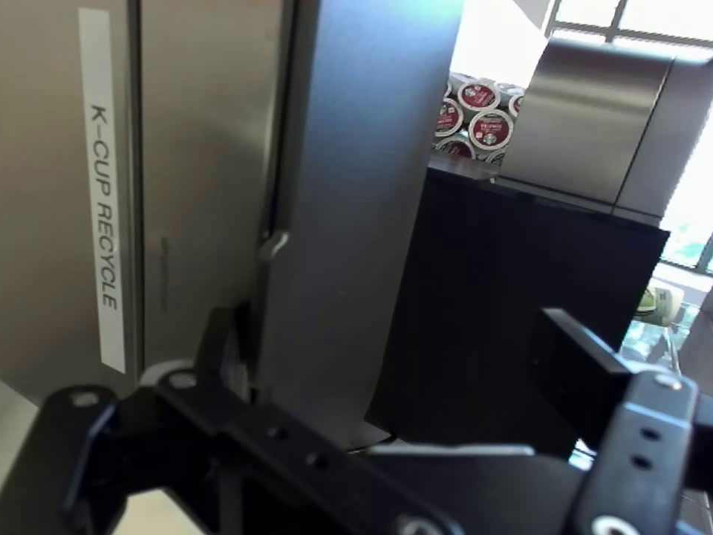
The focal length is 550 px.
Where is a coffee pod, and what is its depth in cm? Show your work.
Location: (492, 125)
Endpoints: (490, 110), (490, 151)
Size in the image = 151 - 110 = 41 px
True size ≈ 5.0 cm
Depth = focal length × true size / size in the image = 550 × 5.0 / 41 = 67.1 cm
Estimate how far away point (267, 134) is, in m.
0.130
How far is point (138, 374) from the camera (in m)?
0.192
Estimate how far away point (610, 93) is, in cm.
41.1
